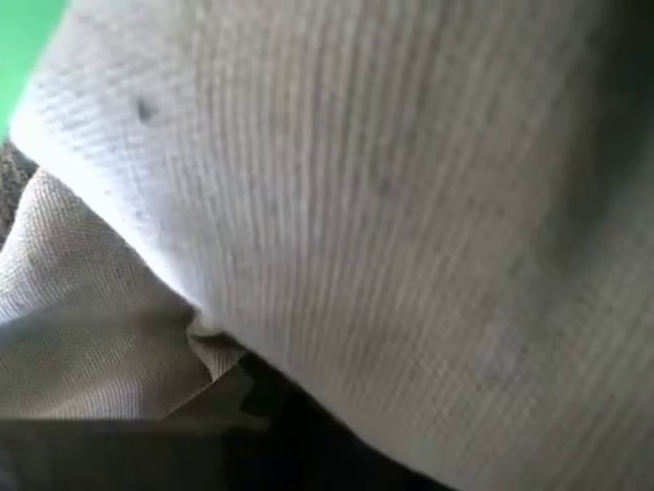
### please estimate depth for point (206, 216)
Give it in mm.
61 mm

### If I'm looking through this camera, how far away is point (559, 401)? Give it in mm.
53 mm

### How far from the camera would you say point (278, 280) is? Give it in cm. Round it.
6 cm

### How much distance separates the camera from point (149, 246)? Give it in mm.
66 mm

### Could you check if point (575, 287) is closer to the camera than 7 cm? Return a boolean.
True

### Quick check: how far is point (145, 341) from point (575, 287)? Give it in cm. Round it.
9 cm

